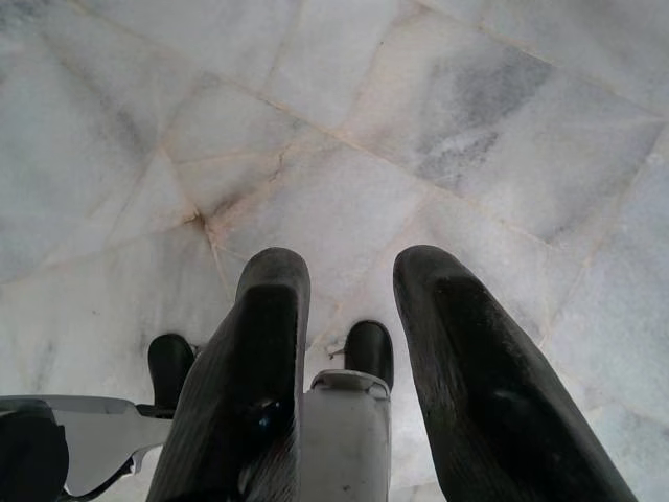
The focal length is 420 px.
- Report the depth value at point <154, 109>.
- 69.6 centimeters
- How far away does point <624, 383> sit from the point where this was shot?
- 60.5 centimeters
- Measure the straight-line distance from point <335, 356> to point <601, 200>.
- 45.9 centimeters
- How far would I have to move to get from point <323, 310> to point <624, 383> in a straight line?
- 44.7 centimeters
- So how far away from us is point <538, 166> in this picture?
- 63.3 centimeters
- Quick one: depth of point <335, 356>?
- 63.8 centimeters
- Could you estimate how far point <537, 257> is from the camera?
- 62.4 centimeters
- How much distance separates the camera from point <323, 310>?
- 64.5 centimeters
